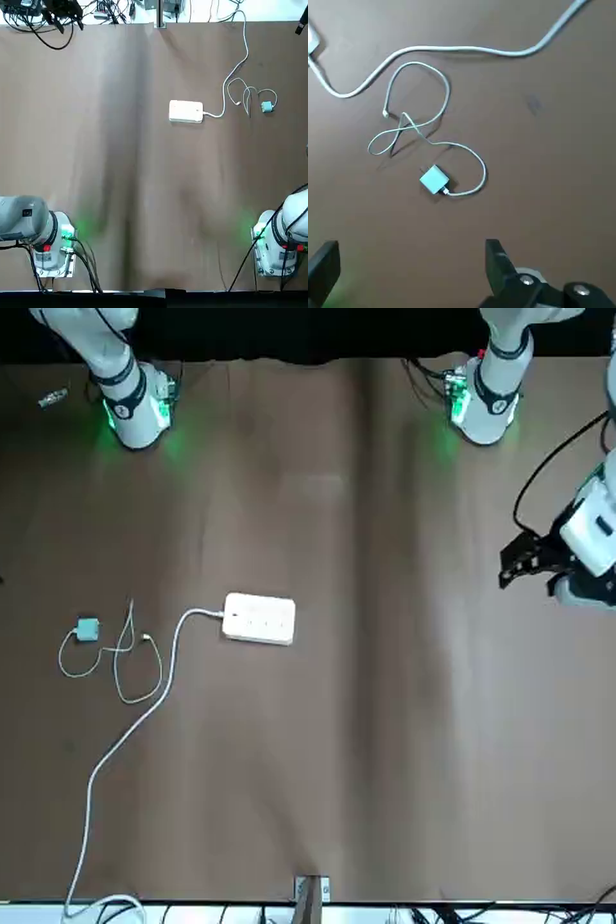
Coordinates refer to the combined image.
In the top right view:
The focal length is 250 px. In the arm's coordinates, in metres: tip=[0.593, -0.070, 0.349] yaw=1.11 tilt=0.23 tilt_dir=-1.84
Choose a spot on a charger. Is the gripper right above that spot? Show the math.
Charger: at (434, 180)
Where the gripper would land: (464, 154)
Gap right in the picture ≈ -0.057 m
Gap up in the picture ≈ -0.049 m
Picture right, in the arm's axes = (cos(yaw), sin(yaw)) = (cos(1.11), sin(1.11)) = (0.445, 0.896)
Picture up, in the arm's axes = (-sin(yaw), cos(yaw)) = (-0.896, 0.445)
Move = gap right · picture right + gap up · picture up = -0.057 · (0.445, 0.896) + (-0.049) · (-0.896, 0.445) = (0.019, -0.073) m
New position = tip + move = (0.593, -0.070) + (0.019, -0.073) = (0.612, -0.143) m
Distance to move = √(0.019² + (-0.073)²) = 0.075 m
Lined up (within 0.02 m)? 0.075 ≥ 0.02, so no
